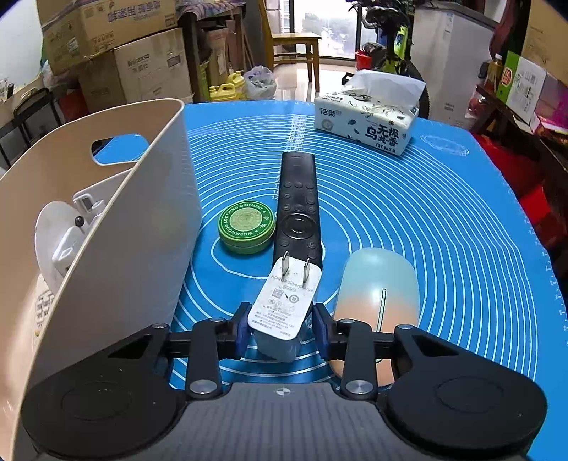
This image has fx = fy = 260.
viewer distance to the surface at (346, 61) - 90.9 inches
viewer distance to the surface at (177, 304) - 7.5 inches
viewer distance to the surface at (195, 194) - 8.1 inches
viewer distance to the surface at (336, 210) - 9.9 inches
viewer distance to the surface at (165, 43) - 27.9 inches
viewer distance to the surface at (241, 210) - 8.9 inches
